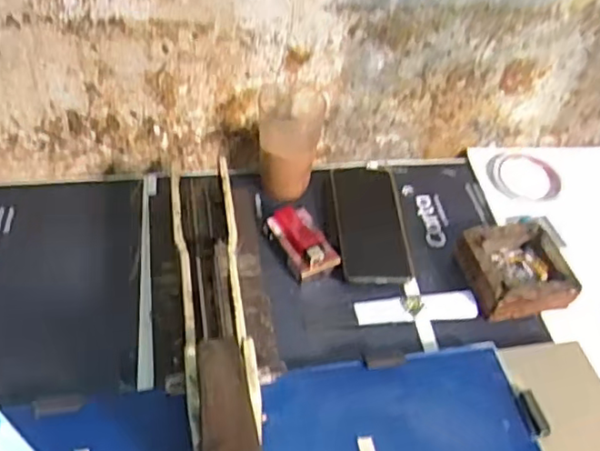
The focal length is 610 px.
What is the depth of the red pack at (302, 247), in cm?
67.0
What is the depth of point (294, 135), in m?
0.673
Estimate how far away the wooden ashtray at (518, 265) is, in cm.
65.2
